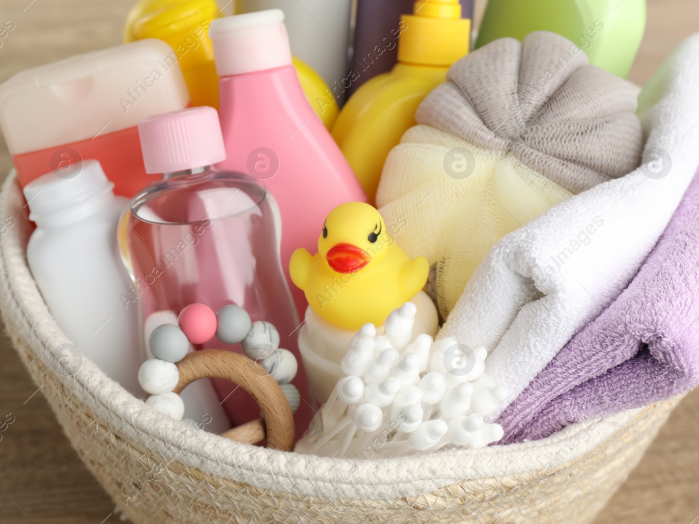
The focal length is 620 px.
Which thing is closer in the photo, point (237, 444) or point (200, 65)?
point (237, 444)

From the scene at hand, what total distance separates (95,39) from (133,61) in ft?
1.93

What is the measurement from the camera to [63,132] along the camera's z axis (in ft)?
1.26

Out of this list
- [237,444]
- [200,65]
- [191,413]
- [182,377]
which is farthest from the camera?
[200,65]

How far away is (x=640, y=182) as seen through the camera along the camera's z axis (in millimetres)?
317

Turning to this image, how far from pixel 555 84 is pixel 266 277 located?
0.21 metres

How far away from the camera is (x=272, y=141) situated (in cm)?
39

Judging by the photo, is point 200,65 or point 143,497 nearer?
point 143,497

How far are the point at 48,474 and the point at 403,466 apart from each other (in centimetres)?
36

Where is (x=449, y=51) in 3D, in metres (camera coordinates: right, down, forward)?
(0.07, -0.15, 0.43)

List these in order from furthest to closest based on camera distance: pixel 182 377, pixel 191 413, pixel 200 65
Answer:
pixel 200 65 → pixel 191 413 → pixel 182 377

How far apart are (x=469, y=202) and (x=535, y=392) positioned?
0.12m

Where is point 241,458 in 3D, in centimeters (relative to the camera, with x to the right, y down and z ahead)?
(-4, 8, 25)

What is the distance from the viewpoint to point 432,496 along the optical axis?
25 centimetres

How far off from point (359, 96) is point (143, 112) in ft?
0.48

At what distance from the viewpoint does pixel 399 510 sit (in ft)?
0.85

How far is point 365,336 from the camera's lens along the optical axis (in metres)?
0.27

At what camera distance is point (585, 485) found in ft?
1.06

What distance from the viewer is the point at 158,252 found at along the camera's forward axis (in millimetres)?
361

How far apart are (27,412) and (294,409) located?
310mm

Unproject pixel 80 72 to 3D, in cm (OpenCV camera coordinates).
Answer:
(-16, -11, 37)

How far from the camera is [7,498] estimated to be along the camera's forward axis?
465 mm

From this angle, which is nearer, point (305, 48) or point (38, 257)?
point (38, 257)
